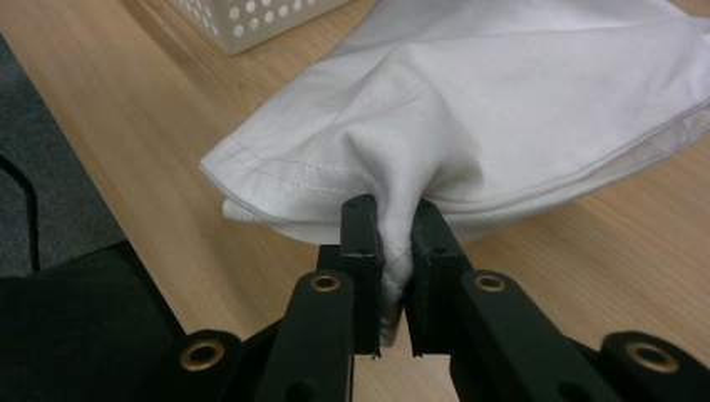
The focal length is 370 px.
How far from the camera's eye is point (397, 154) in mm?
93

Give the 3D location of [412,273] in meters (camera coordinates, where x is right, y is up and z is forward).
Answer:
(0.014, -0.017, 0.085)

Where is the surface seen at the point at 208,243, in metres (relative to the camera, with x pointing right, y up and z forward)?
(-0.091, -0.027, 0.226)

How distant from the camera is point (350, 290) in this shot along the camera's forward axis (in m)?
0.067

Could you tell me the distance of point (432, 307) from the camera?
0.249ft

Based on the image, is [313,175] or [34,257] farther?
[34,257]

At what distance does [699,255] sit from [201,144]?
34.1 cm

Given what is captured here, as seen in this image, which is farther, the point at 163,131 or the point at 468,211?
the point at 163,131

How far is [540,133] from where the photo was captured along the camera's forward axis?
0.362ft

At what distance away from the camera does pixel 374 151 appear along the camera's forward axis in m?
0.096

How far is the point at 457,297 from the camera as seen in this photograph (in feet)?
0.226

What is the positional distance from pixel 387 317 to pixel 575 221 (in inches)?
8.10

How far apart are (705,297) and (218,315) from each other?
0.936 feet

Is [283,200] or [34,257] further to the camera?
[34,257]

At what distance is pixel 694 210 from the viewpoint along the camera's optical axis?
0.247m

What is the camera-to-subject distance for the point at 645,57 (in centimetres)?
11.9

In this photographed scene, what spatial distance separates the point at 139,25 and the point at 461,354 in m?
0.397

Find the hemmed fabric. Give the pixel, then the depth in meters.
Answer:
(469, 108), 0.116 meters
